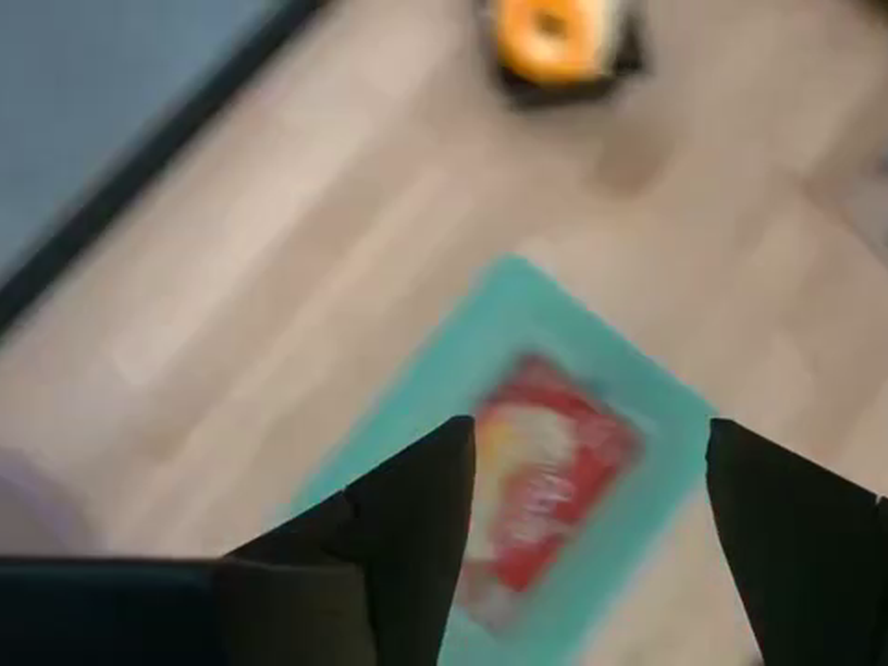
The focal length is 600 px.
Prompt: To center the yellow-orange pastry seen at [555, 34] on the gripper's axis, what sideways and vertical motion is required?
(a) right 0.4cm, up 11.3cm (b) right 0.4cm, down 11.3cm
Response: a

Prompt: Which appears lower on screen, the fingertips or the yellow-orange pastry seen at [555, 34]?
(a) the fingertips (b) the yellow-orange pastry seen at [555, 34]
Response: a

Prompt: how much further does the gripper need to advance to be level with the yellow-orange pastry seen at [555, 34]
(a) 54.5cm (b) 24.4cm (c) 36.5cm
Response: c

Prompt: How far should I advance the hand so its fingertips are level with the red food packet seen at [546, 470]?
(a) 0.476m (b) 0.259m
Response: b

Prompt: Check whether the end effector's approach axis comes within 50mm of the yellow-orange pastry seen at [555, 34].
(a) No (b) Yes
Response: a

